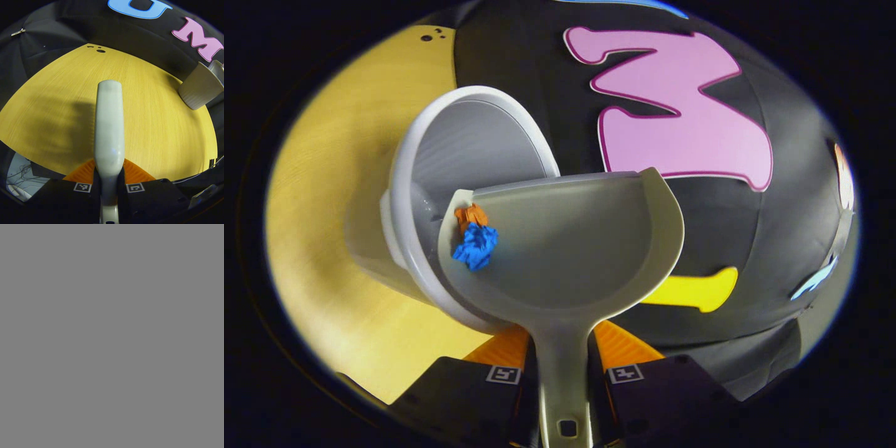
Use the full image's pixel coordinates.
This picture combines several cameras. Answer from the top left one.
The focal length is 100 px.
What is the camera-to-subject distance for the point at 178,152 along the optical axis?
24.5cm

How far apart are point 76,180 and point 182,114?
0.456 metres

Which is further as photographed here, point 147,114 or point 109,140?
point 147,114

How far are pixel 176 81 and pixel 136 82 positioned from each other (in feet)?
1.313

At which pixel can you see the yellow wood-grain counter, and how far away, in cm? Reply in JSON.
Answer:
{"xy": [58, 102], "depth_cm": 23.7}

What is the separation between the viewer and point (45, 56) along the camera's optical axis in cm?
40.7

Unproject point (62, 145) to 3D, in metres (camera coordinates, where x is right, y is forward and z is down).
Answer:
(-0.103, 0.180, 0.080)

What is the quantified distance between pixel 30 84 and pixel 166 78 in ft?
2.250

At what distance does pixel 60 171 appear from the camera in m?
0.145

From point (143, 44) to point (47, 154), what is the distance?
70.4 centimetres

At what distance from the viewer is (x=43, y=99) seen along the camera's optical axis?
0.227m

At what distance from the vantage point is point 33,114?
0.195 m

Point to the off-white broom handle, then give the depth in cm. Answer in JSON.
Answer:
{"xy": [109, 124], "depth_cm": 11.6}

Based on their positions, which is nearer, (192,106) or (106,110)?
(106,110)

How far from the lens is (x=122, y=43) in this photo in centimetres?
48.1

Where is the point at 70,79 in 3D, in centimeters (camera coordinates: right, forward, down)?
(-13.8, 29.8, -12.7)

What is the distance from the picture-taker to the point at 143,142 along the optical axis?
0.239 meters

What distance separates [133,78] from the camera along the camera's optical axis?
395mm

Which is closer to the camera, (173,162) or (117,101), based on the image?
(117,101)
